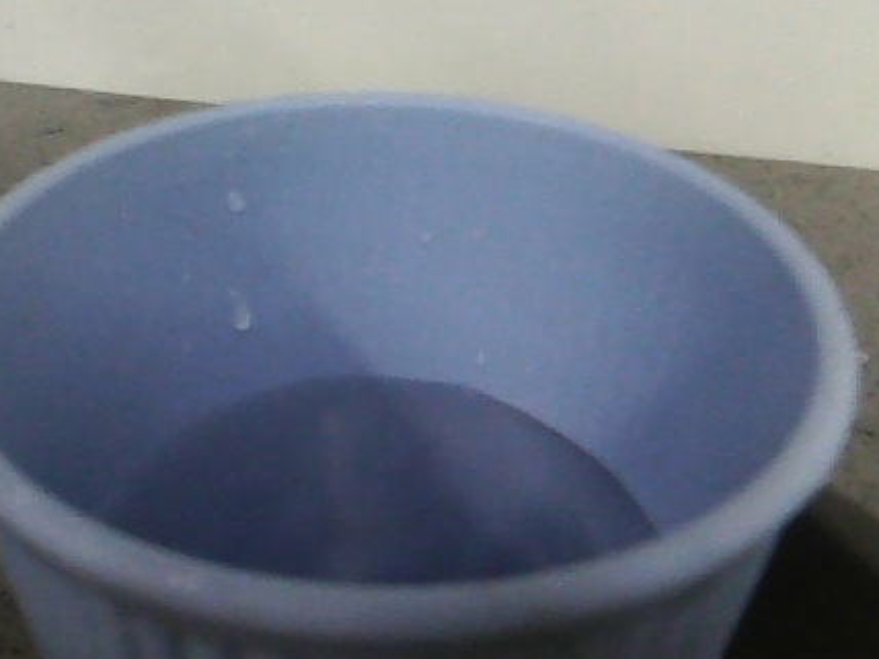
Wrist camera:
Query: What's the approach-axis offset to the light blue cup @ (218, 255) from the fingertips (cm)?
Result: about 1.4cm
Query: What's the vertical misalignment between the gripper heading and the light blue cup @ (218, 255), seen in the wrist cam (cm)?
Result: 2.9cm up
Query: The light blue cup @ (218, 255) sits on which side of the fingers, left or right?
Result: left
